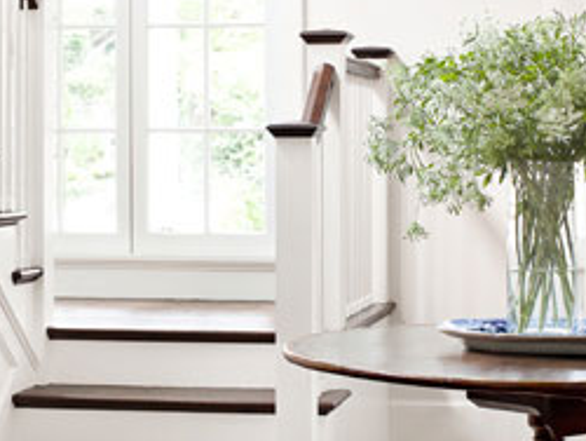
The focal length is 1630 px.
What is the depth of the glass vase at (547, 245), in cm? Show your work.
Endpoints: (544, 161), (543, 329)
Real size: about 34.2 cm
Apparent size = sqrt((544 - 543)^2 + (329 - 161)^2) = 168 px
Distance from the camera = focal length * real size / apparent size = 1630 * 34.2 / 168 = 331.8 cm
